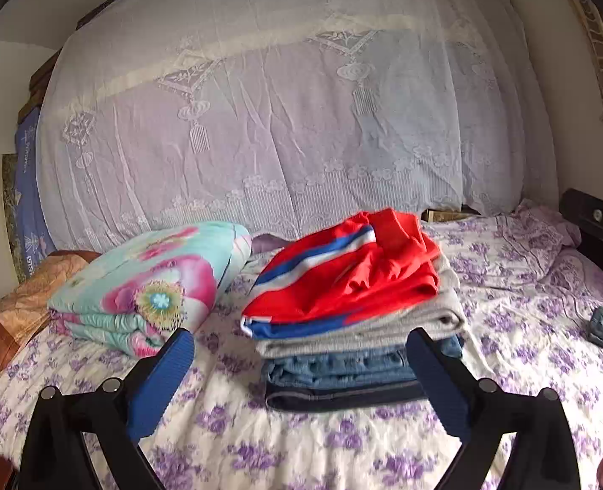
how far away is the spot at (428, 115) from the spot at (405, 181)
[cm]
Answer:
~18.6 centimeters
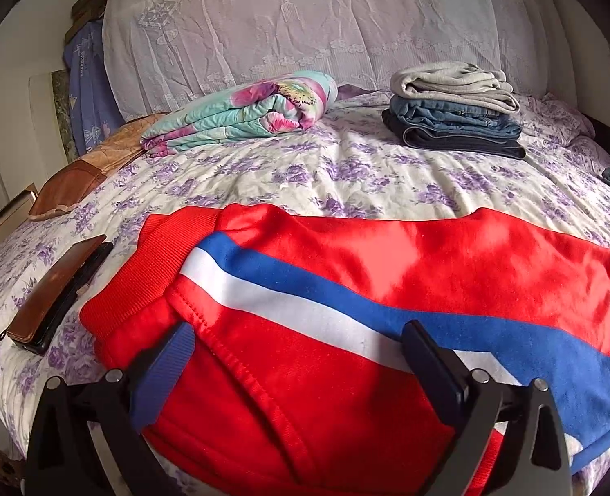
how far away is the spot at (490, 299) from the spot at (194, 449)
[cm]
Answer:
~15.9 centimeters
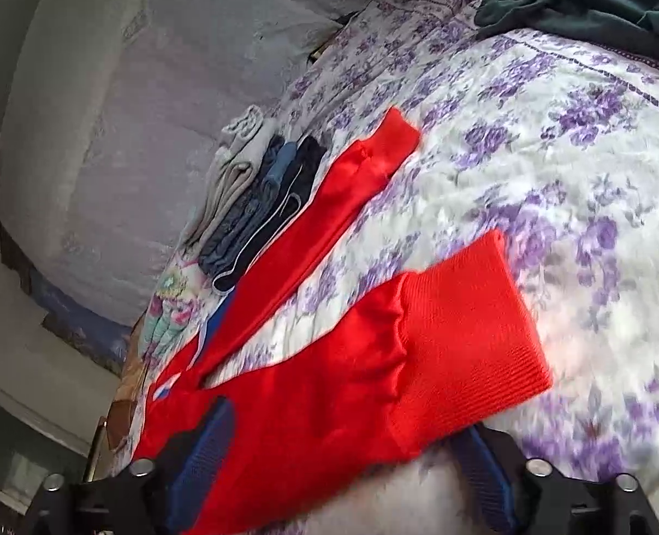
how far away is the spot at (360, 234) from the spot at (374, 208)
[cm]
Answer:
~2.6 centimeters
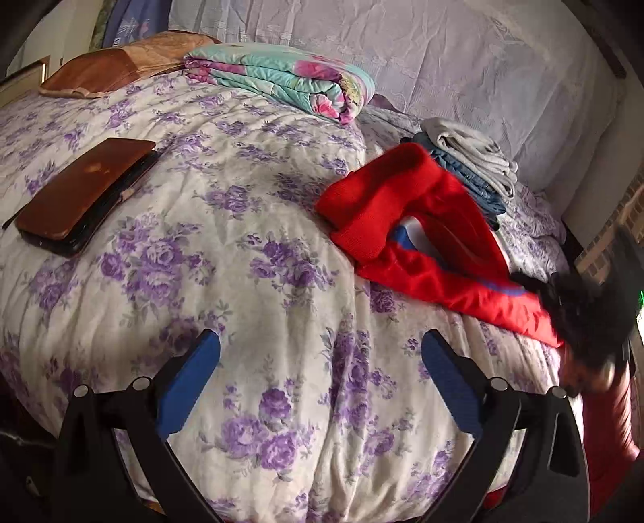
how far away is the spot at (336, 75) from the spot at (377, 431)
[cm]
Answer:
~54.4 centimeters
